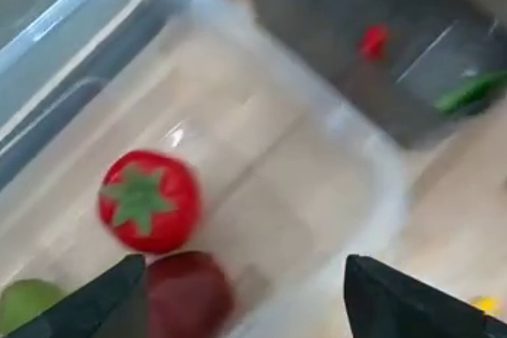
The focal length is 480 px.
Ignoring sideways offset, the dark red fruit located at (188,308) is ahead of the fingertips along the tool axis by 14 centimetres.
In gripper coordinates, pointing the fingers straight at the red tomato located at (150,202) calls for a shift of 4 centimetres left and 5 centimetres down.
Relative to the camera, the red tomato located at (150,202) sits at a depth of 29 centimetres.
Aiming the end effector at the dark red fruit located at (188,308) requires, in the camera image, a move down.
